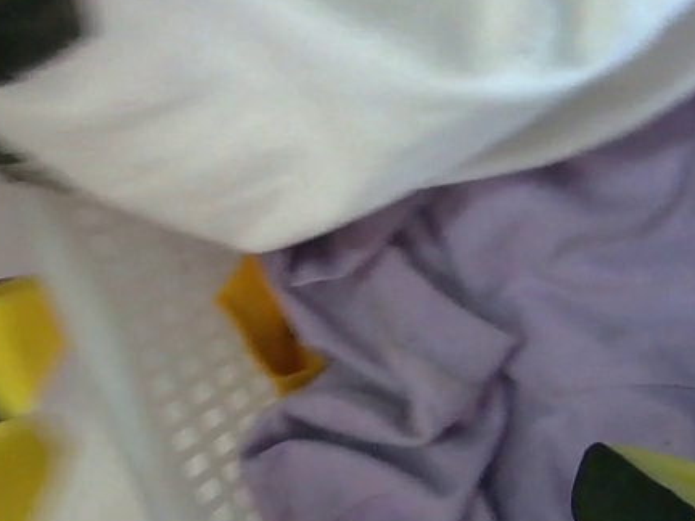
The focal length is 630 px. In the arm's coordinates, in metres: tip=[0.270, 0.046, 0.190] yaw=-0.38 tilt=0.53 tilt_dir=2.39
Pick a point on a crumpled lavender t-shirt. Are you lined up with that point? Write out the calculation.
Crumpled lavender t-shirt: pixel (520, 348)
Going straight down, the gripper lands at: (440, 280)
Error right in the image ≈ 0.023 m
Error up in the image ≈ -0.017 m
Image right, in the arm's axes = (cos(yaw), sin(yaw)) = (cos(-0.38), sin(-0.38)) = (0.929, -0.371)
Image up, in the arm's axes = (-sin(yaw), cos(yaw)) = (0.371, 0.929)
Move = error right × image right + error up × image up = 0.023 × (0.929, -0.371) + (-0.017) × (0.371, 0.929) = (0.015, -0.024) m
Goal = tip + move = (0.270, 0.046) + (0.015, -0.024) = (0.285, 0.022) m
Distance to move = √(0.015² + (-0.024)²) = 0.028 m
Lined up (within 0.02 m)? 0.028 ≥ 0.02, so no
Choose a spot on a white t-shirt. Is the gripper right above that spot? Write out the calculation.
White t-shirt: pixel (391, 57)
Going straight down, the gripper lands at: (440, 280)
Error right in the image ≈ -0.003 m
Error up in the image ≈ 0.060 m
Image right, in the arm's axes = (cos(yaw), sin(yaw)) = (cos(-0.38), sin(-0.38)) = (0.929, -0.371)
Image up, in the arm's axes = (-sin(yaw), cos(yaw)) = (0.371, 0.929)
Move = error right × image right + error up × image up = -0.003 × (0.929, -0.371) + 0.060 × (0.371, 0.929) = (0.019, 0.057) m
Goal = tip + move = (0.270, 0.046) + (0.019, 0.057) = (0.289, 0.103) m
Distance to move = √(0.019² + 0.057²) = 0.060 m
Lined up (within 0.02 m)? 0.060 ≥ 0.02, so no
